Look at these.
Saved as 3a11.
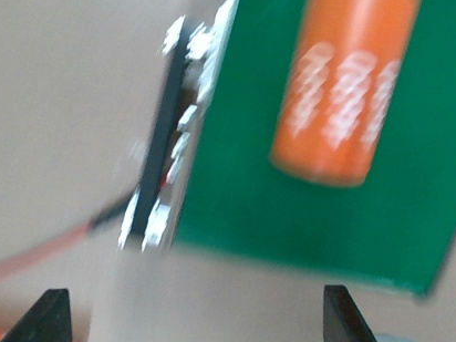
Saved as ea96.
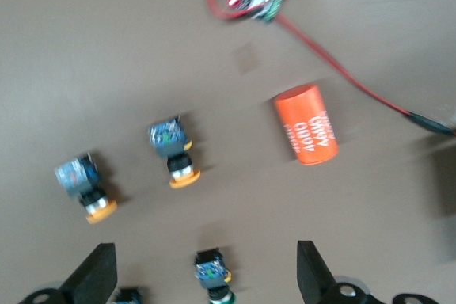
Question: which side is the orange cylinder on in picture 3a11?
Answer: Right

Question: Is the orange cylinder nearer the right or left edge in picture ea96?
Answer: Right

